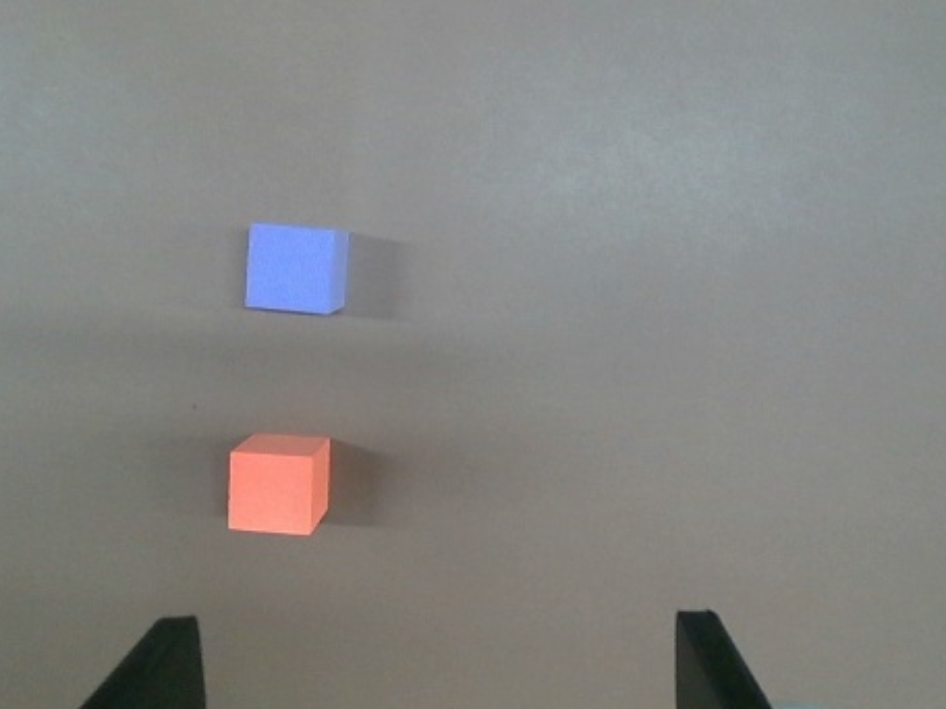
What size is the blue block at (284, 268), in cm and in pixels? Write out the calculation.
Actual size ≈ 7.0 cm
Edge pixels: (246, 265), (346, 273)
Size in pixels = √((346 - 246)² + (273 - 265)²) = 100 px
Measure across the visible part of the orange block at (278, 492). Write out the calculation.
Actual size ≈ 7.2 cm
Edge pixels: (276, 531), (281, 436)
Size in pixels = √((281 - 276)² + (531 - 436)²) = 95 px
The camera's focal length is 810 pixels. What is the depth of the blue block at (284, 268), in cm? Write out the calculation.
Depth = focal length × actual size / size in pixels = 810 × 7.0 / 100 = 56.7 cm
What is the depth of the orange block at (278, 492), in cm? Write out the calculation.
Depth = focal length × actual size / size in pixels = 810 × 7.2 / 95 = 61.4 cm
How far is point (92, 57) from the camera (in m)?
0.61
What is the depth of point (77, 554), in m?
0.67
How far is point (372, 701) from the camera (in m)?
0.68
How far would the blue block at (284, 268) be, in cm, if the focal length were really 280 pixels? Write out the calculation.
Depth = focal length × actual size / size in pixels = 280 × 7.0 / 100 = 19.6 cm
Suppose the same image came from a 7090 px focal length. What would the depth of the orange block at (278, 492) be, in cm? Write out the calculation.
Depth = focal length × actual size / size in pixels = 7090 × 7.2 / 95 = 537.3 cm
